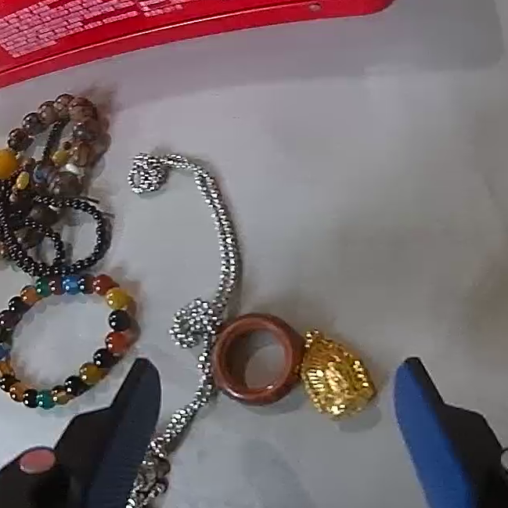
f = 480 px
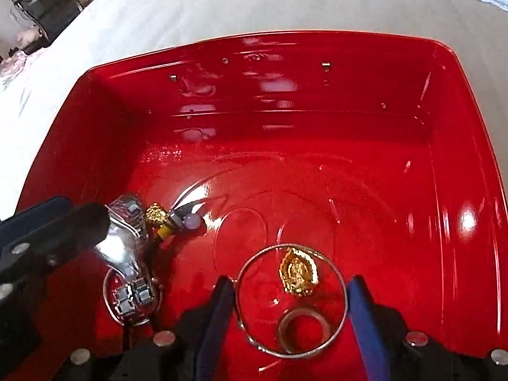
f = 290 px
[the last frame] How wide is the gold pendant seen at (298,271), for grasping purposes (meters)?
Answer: About 0.023 m.
